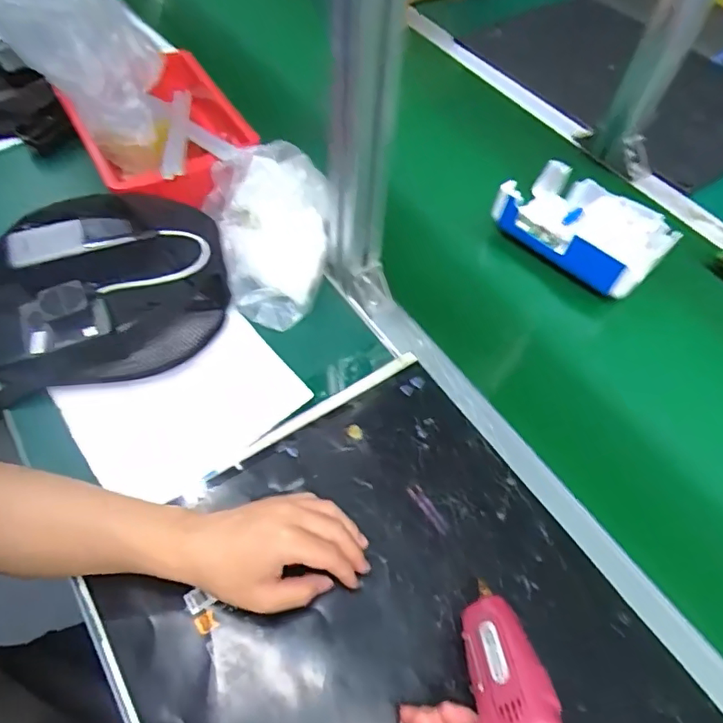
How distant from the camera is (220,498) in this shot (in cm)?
48.9

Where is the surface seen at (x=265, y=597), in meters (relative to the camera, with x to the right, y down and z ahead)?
(-0.070, 0.172, 0.394)

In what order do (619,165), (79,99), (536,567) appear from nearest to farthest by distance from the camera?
(536,567), (79,99), (619,165)

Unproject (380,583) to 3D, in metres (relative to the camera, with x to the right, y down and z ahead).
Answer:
(0.016, 0.182, 0.445)

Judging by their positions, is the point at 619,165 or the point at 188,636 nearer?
the point at 188,636

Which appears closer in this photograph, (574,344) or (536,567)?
(536,567)

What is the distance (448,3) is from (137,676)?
1280 millimetres

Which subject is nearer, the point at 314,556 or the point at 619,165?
the point at 314,556

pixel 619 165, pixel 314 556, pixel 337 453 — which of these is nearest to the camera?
pixel 314 556

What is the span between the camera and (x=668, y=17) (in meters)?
0.601

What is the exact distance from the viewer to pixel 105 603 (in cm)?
42.6

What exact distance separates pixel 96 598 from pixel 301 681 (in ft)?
0.573

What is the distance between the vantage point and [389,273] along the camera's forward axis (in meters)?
0.791

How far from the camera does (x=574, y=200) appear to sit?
0.695m

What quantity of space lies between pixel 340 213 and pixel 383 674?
1.434 ft

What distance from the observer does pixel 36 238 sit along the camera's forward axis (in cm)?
58.7

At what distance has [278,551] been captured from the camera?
15.21 inches

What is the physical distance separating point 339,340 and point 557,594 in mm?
311

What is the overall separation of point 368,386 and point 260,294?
6.12 inches

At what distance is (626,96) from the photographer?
701mm

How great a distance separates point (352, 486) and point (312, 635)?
12.5 cm

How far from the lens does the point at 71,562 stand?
1.311 ft

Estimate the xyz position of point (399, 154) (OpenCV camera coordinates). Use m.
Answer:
(0.082, -0.442, 1.157)
